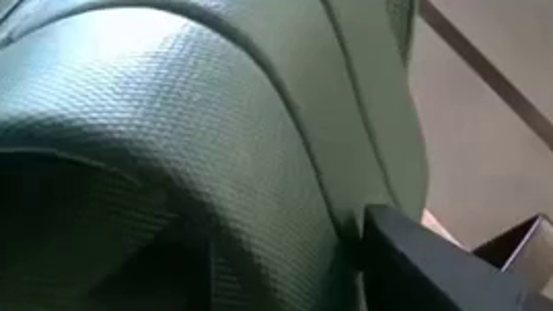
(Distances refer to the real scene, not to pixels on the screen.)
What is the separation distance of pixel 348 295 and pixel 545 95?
1.892 m

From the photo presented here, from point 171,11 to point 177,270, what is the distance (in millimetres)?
36

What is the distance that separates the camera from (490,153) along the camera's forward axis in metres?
1.677

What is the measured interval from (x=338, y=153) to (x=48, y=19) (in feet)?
0.158

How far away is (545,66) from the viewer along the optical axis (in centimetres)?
189.6

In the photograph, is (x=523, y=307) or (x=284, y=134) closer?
(x=523, y=307)

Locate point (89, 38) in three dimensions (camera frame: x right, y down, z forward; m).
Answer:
(-0.025, -0.015, 0.086)

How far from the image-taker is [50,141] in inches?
3.02

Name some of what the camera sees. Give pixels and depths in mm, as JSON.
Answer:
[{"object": "sage green slide", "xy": [177, 56], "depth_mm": 85}]

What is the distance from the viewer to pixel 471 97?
1.732 meters

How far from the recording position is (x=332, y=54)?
0.356 feet

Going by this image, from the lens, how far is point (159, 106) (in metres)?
0.080

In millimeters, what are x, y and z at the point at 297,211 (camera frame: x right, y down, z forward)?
(3, 7, 92)

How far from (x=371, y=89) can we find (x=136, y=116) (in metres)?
0.055

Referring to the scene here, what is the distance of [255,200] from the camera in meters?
0.085

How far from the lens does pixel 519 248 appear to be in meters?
0.176
